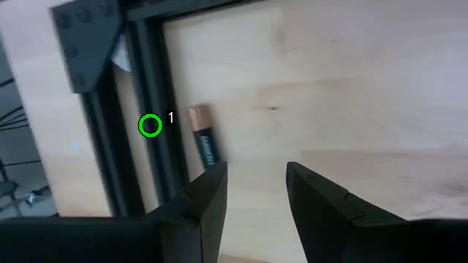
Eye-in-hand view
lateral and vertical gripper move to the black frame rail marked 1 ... left by 7.3 centimetres and up by 0.3 centimetres
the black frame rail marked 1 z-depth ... 17.2 centimetres
